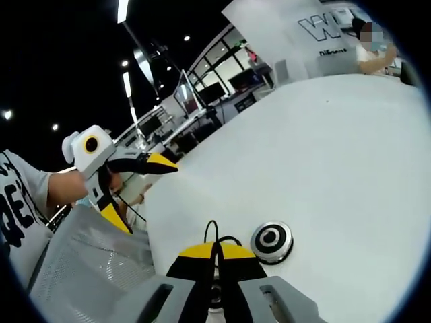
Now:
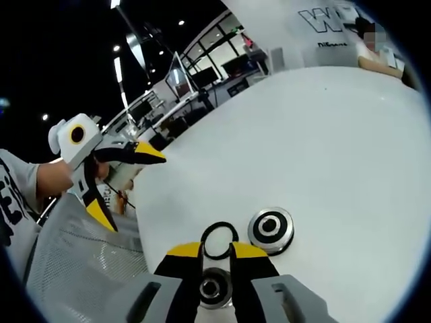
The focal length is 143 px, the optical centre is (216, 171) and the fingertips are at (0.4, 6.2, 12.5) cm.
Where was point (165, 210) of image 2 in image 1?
[175, 223]
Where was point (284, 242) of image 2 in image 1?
[283, 251]
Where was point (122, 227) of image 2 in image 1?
[132, 239]
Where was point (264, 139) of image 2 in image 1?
[269, 155]
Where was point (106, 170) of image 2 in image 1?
[119, 181]
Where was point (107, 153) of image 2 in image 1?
[120, 164]
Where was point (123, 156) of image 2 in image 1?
[136, 167]
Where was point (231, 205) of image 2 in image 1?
[236, 219]
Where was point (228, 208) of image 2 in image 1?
[233, 221]
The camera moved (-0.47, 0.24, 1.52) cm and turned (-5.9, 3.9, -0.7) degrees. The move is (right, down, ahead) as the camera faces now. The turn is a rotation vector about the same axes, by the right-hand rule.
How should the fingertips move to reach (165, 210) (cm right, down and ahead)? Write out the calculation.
Match in image 1: (175, 223)
Lens distortion: small
Without the rotation = (175, 223) rotated by (5.9, -3.9, 0.7) degrees = (165, 207)
Disparity in y = 207 - 210 = -3 px, too small to triangulate
Estimated depth ≈ 23.8 cm
Right of the camera ≈ -9.2 cm
Down from the camera ≈ 6.9 cm
Offset = (right, down, depth) - fingertips = (-9.2, 6.9, 23.8) - (0.4, 6.2, 12.5) = (-9.6, 0.7, 11.3) cm
If I closed now, would that point be between the fingertips? no
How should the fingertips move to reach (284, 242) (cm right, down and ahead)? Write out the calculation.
Match in image 1: (283, 251)
Lens distortion: significant, but it mostly cancels in the depth
Without the rotation = (283, 251) rotated by (5.9, -3.9, 0.7) degrees = (268, 231)
Disparity in x = 268 - 284 = -16 px
Pixels from centre = 268 - 216 = 52 px
Depth = (focal length × move right - pixels from centre × move ahead) / disparity = (143 × (-0.47) - 52 × 1.52) / (-16) = (-67.21 - 79.04) / (-16) = -146.25 / (-16) = 9.1 cm
Right of the camera ≈ 5.2 cm
Down from the camera ≈ 5.4 cm
Offset = (right, down, depth) - fingertips = (5.2, 5.4, 9.1) - (0.4, 6.2, 12.5) = (4.8, -0.8, -3.4) cm
If I closed now, would that point be between the fingertips? maybe
